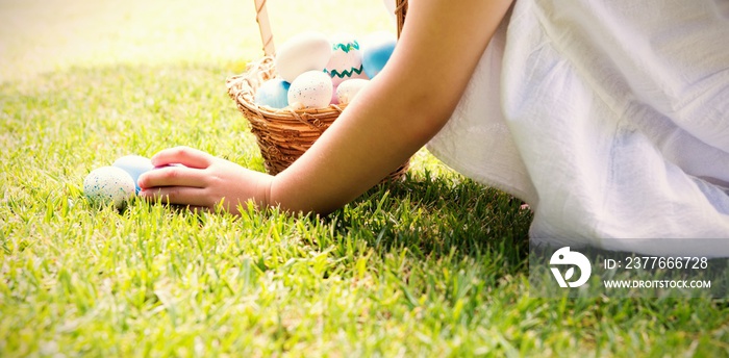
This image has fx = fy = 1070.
Edge to edge, how wide is the easter egg seen at (302, 54)? Roughly is fine. Tell me briefly.
I'd estimate 4 centimetres.
How far away does the blue egg seen at (377, 52) sit from the point where this was shot? Roughly is fine. Tell me briefly.
102 centimetres or so.
